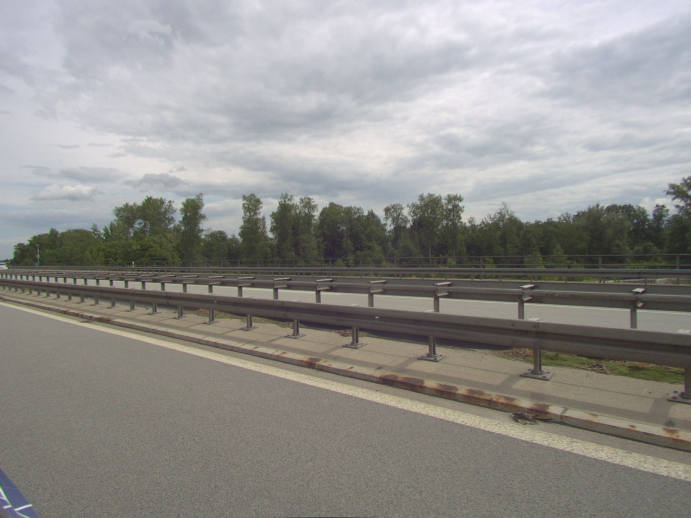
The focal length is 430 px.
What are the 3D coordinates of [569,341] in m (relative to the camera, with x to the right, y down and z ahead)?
(2.27, 0.81, 4.46)

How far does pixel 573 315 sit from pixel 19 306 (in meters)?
18.4

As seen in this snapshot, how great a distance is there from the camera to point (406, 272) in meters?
22.4

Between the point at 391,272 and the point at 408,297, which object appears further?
the point at 391,272

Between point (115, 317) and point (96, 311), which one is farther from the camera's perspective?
point (96, 311)

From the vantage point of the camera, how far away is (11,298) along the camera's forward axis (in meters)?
18.7

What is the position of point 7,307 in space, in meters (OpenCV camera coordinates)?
(-12.91, 1.79, 15.98)

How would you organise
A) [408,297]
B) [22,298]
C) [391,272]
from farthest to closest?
1. [391,272]
2. [22,298]
3. [408,297]

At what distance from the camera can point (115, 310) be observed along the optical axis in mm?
12448

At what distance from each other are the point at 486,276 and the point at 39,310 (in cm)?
1779

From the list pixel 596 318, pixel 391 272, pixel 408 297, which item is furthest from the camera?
pixel 391 272

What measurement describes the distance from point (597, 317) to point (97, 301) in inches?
594

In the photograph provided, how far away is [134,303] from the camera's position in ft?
35.2

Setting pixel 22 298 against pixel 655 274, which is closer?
pixel 655 274

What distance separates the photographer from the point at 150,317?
1066 centimetres

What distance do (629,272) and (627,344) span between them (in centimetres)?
1449

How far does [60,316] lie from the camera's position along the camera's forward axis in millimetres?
12739

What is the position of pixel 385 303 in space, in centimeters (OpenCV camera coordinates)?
(110, 121, 1201)

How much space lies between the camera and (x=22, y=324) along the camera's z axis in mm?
10877

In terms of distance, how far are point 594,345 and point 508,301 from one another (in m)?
2.38

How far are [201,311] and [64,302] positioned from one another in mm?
9608

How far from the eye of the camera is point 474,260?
21400 mm

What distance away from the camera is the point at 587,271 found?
17134mm
